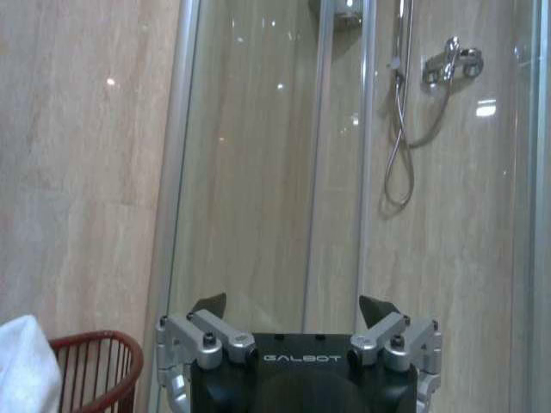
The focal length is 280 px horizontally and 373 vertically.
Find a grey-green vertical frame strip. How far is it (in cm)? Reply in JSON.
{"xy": [182, 69], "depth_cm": 68.5}
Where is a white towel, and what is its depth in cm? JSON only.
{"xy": [29, 370], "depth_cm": 41.6}
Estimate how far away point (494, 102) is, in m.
1.021
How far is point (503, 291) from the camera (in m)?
0.933
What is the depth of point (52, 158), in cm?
48.9
